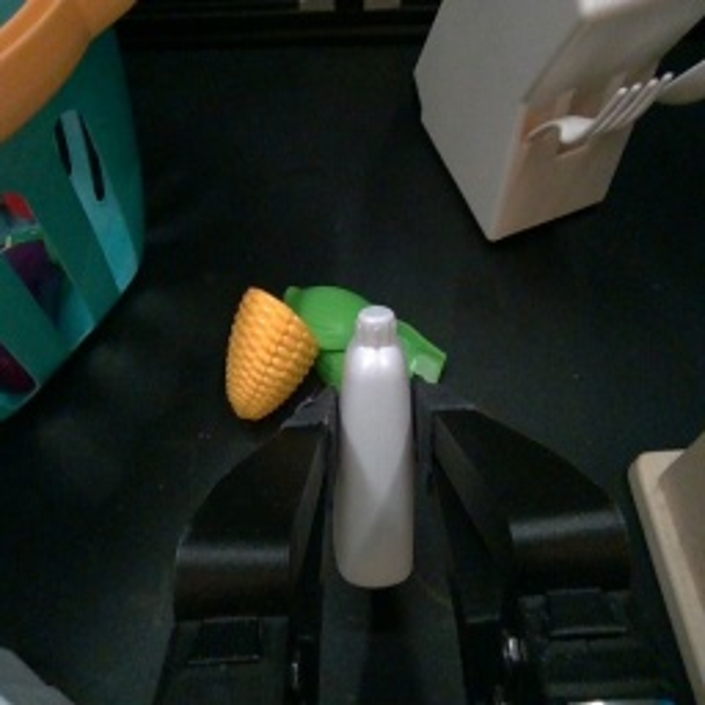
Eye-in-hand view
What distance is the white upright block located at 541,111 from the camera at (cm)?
19.3 centimeters
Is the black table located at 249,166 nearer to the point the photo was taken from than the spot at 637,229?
No
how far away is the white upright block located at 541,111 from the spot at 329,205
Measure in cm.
12.4 centimeters
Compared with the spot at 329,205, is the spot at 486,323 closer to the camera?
Yes
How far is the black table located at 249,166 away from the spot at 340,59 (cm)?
11.3 centimeters
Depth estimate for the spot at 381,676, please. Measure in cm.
15.3 centimeters
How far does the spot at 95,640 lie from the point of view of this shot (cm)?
16.4 centimeters
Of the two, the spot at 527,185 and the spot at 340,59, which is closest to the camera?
The spot at 527,185
